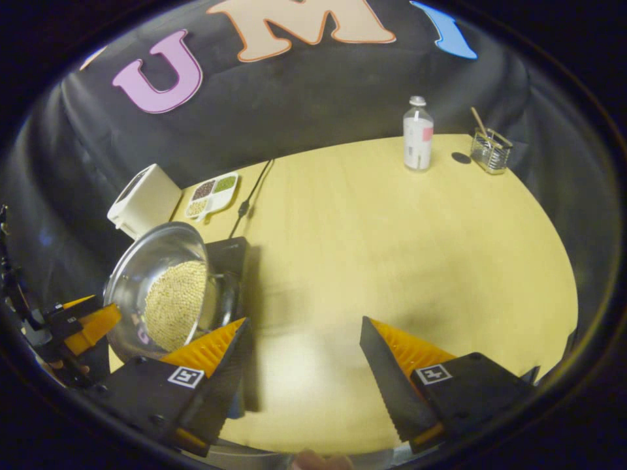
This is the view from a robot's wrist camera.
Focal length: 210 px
How far back from the lens is the spot at pixel 189,241? Measure in inches. Tell me briefly. Answer: Somewhere near 11.4 inches.
How far back from the lens is the spot at pixel 252,375? Measure in inches. Tell me briefly. Answer: Somewhere near 9.6 inches.
How far back from the lens is the spot at pixel 234,335? Measure in inches. Tell me briefly. Answer: Somewhere near 4.4 inches.
How far back from the lens is the spot at pixel 209,149? Measure in inches. Tell me briefly. Answer: Somewhere near 19.5 inches.
How far back from the lens is the spot at pixel 454,150? Measure in inches. Tell me briefly. Answer: Somewhere near 17.2 inches.
